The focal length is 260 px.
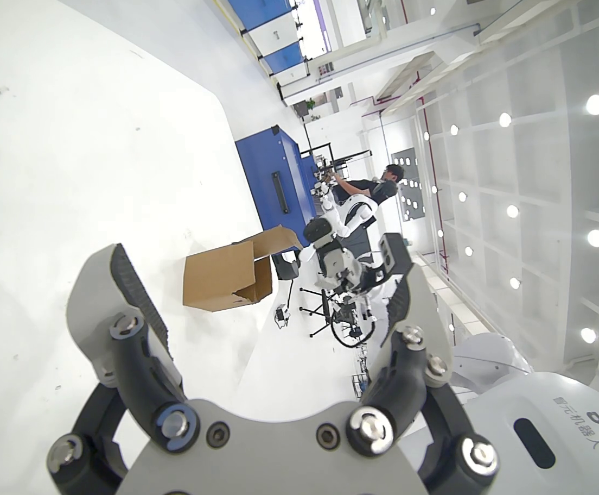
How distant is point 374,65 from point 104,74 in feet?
20.742

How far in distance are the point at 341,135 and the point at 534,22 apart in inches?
164.34

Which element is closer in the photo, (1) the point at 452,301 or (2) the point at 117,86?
(2) the point at 117,86

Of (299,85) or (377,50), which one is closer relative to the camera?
(377,50)

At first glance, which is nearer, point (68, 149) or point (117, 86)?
point (68, 149)

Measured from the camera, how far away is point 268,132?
815mm

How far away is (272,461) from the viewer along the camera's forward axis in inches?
1.91

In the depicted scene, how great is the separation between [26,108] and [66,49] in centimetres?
11.2

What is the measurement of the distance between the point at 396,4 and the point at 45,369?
786.7 centimetres

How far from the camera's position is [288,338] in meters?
3.266

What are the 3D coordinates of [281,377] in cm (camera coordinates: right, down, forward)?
(-18.5, 139.2, 272.0)

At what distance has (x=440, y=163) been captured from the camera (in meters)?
7.063

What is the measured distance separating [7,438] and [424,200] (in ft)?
27.030

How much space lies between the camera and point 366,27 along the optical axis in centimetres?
545.4

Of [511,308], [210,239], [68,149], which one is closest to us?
[68,149]

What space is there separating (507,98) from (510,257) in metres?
3.150

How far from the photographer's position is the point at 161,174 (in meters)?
0.379

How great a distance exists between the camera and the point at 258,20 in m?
4.132

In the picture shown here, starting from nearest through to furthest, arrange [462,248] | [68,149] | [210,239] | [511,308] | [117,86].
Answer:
[68,149]
[117,86]
[210,239]
[511,308]
[462,248]

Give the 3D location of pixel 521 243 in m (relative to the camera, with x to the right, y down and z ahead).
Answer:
(4.522, -0.092, 5.534)

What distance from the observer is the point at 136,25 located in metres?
1.525

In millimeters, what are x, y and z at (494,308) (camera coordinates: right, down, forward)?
(4627, 1439, 6412)

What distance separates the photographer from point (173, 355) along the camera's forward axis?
0.309m
